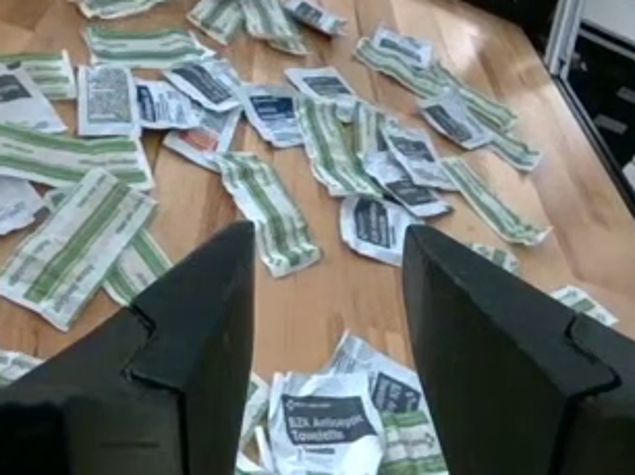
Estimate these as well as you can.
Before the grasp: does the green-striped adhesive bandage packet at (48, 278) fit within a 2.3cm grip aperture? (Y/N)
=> N
